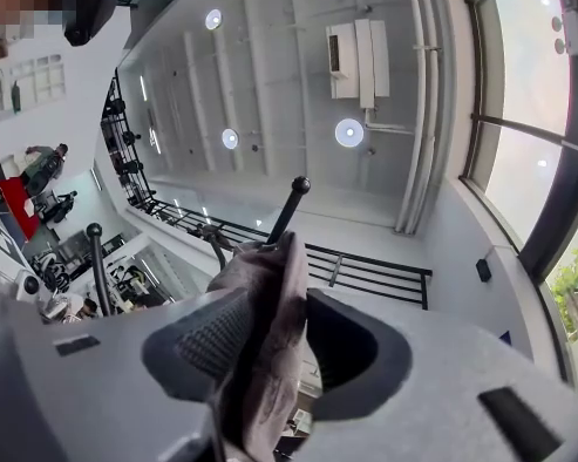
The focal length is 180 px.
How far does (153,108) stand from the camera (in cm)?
535.8

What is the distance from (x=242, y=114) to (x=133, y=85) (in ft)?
20.546

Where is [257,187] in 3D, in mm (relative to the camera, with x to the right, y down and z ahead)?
(-920, -1277, 5001)

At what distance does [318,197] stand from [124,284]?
4462mm

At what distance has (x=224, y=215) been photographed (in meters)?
5.572

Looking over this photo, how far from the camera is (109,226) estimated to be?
4.808m

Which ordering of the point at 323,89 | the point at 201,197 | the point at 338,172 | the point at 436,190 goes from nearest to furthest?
the point at 436,190 < the point at 323,89 < the point at 338,172 < the point at 201,197

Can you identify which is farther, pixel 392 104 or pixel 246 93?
pixel 246 93

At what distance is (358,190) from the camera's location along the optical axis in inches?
166.50

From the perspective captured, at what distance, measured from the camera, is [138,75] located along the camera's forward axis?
14.507 feet

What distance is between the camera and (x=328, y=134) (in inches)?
148.51

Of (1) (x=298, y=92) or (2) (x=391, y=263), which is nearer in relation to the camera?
(2) (x=391, y=263)

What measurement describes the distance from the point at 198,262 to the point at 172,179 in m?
5.630

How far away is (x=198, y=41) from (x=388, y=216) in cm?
744.0

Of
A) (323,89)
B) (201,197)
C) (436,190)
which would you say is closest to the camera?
(436,190)

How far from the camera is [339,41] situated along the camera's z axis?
5.558 feet

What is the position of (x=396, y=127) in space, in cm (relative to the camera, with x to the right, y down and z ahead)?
(186.1, -166.1, 244.9)

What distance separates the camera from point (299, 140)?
427.6 centimetres

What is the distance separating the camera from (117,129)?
3367 millimetres

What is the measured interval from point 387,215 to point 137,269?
4.912 m

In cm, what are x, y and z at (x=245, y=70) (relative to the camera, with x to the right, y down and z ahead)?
(-112.2, -434.6, 357.8)

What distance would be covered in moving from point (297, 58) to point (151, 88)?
22.078ft

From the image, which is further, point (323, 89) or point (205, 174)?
point (205, 174)
